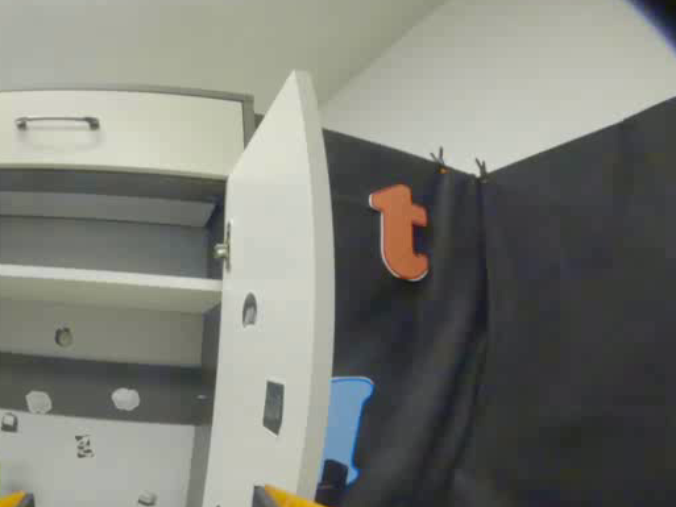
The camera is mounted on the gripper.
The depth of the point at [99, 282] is 436 mm.
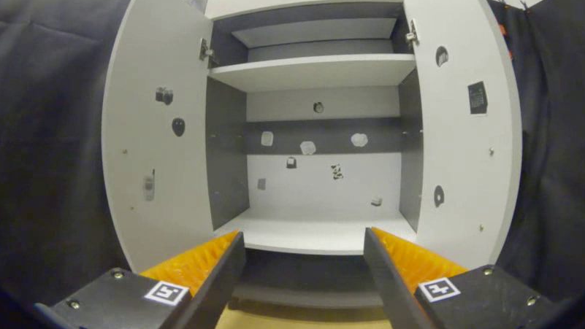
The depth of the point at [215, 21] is 459 mm.
